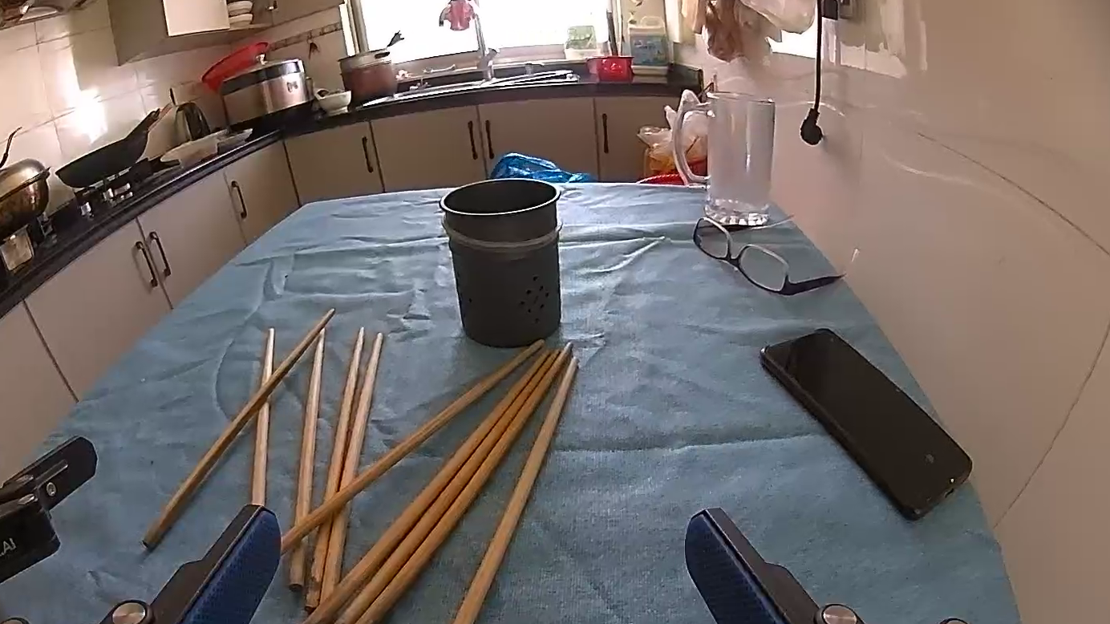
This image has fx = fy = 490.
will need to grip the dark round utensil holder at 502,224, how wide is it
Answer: The dark round utensil holder at 502,224: about 7.1 cm.
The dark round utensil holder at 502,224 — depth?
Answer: 29.1 cm, roughly.
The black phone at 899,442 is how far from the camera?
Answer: Around 21.1 cm.
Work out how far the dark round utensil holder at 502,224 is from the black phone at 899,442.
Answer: About 28.0 cm.
